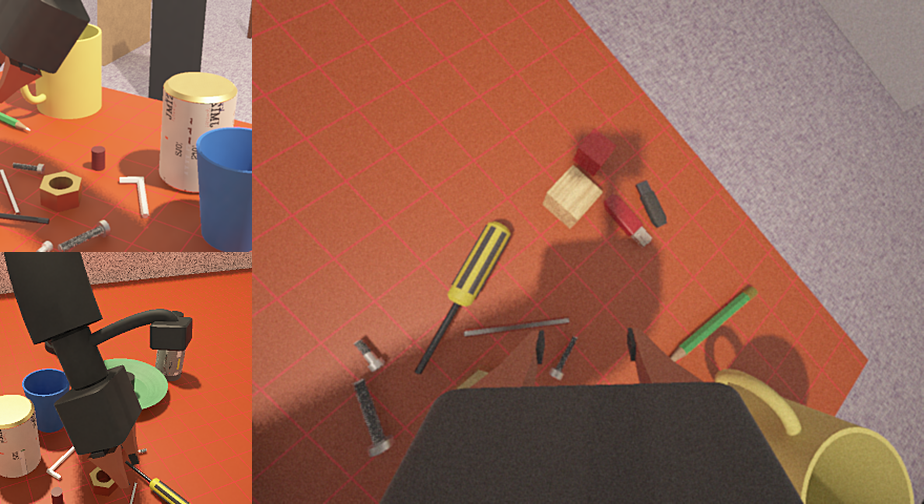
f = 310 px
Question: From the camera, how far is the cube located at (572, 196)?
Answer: Approximately 24.6 cm.

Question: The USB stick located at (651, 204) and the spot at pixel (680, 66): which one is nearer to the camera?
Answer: The USB stick located at (651, 204).

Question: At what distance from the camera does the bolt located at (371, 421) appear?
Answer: Approximately 21.1 cm.

